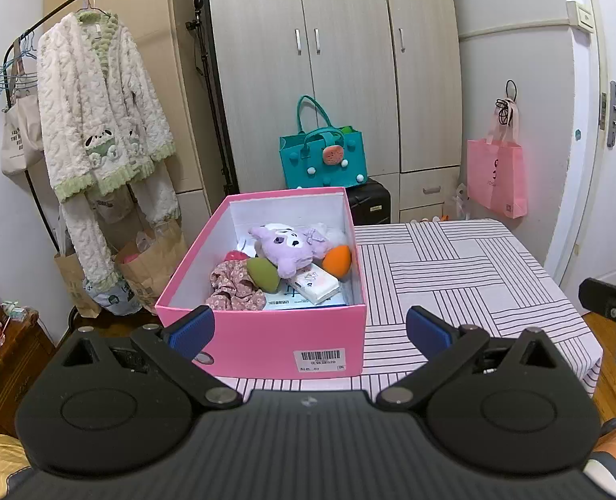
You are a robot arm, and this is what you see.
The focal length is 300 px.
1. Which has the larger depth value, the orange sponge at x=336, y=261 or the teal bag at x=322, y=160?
the teal bag
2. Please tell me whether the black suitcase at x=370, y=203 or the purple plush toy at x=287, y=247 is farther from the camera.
the black suitcase
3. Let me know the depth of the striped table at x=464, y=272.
about 433 millimetres
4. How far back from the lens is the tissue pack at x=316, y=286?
about 390 millimetres
